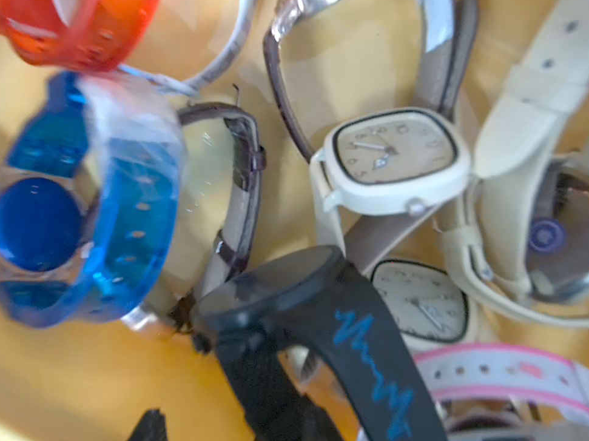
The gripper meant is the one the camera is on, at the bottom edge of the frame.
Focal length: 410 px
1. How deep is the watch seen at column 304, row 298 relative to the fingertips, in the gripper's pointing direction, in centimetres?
1.3 centimetres
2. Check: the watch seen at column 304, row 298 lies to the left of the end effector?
no
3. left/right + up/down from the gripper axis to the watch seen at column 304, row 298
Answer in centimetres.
right by 1.4 centimetres, up by 2.8 centimetres
